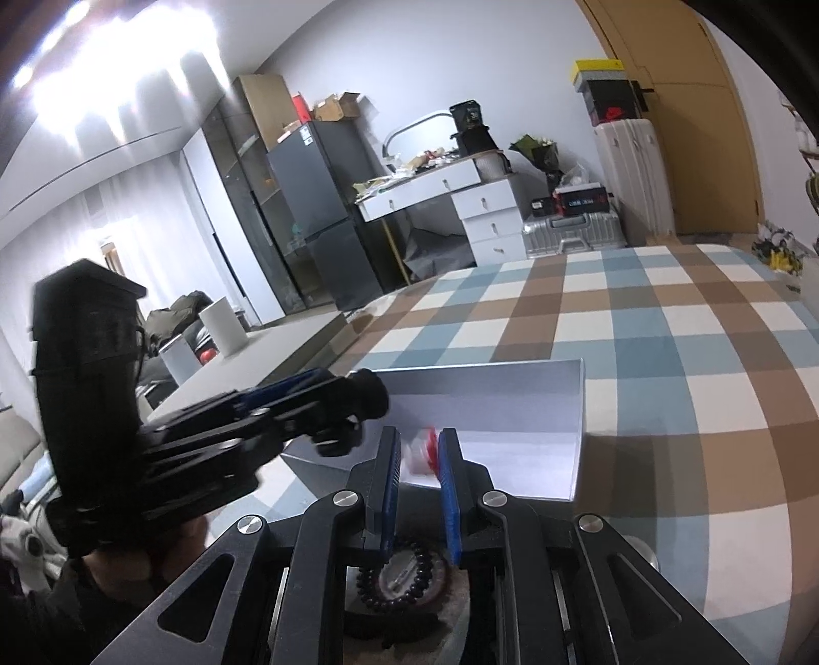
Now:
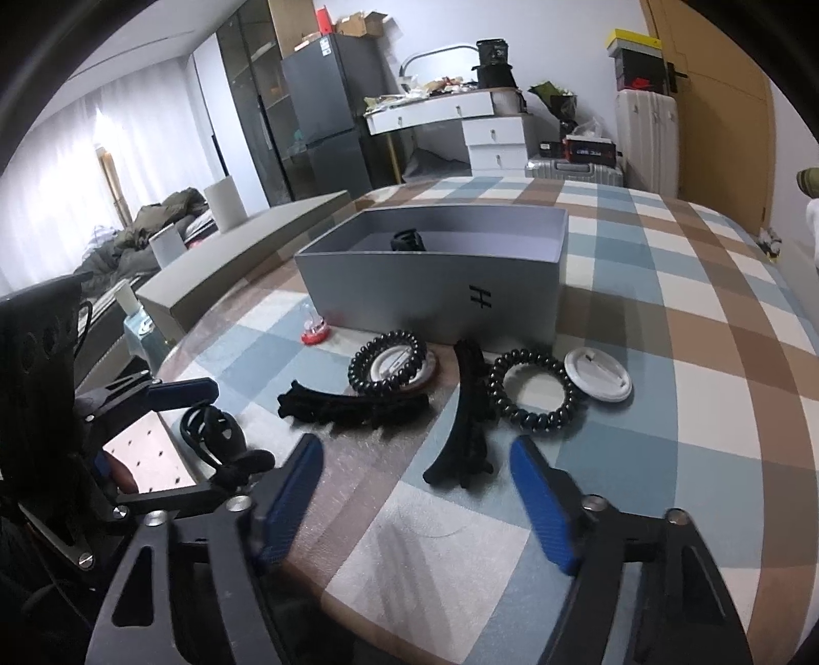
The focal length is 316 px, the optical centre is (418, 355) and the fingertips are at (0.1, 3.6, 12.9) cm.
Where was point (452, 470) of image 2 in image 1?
out of view
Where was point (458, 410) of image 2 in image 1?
[469, 627]
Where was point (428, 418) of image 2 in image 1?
[439, 637]
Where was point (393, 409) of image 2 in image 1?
[402, 633]
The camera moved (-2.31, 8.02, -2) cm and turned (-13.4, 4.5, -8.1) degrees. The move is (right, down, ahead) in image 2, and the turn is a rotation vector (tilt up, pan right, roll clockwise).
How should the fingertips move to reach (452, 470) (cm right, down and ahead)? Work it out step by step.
In image 1: out of view, so can't triangulate
Estimated depth ≈ 13.2 cm
Right of the camera ≈ 1.5 cm
Down from the camera ≈ 5.1 cm
From the fingertips = (right, down, depth) - fingertips = (1.5, 5.1, 13.2) - (0.1, 3.6, 12.9) = (1.4, 1.5, 0.3) cm
Between the fingers? maybe
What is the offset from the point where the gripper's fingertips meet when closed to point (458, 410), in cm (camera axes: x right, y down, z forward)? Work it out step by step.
In image 1: (469, 627)
Lens distortion: too large to triangulate
Estimated depth ≈ 15.3 cm
Right of the camera = (x - centre x) × depth / focal length = (458 - 418) × 15.3 / 316 = 1.9 cm
Down from the camera = (y - centre y) × depth / focal length = (410 - 355) × 15.3 / 316 = 2.7 cm
From the fingertips = (right, down, depth) - fingertips = (1.9, 2.7, 15.3) - (0.1, 3.6, 12.9) = (1.8, -0.9, 2.4) cm
Between the fingers? no
